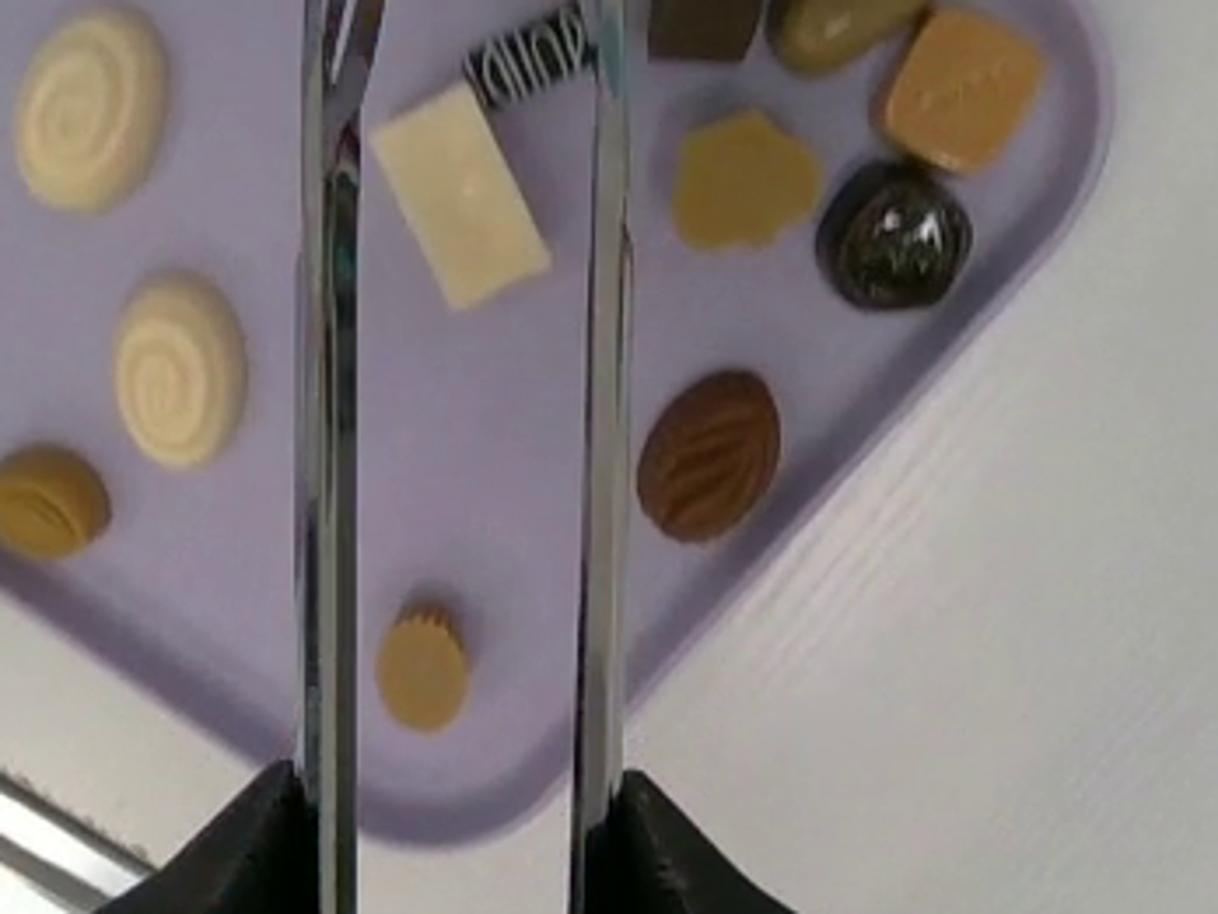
Vertical direction in the photo, the tan chocolate at (960, 89) to the small brown chocolate at (712, 446): down.
Carrying the small brown chocolate at (712, 446) to the tan chocolate at (960, 89) means a horizontal move to the right in the frame.
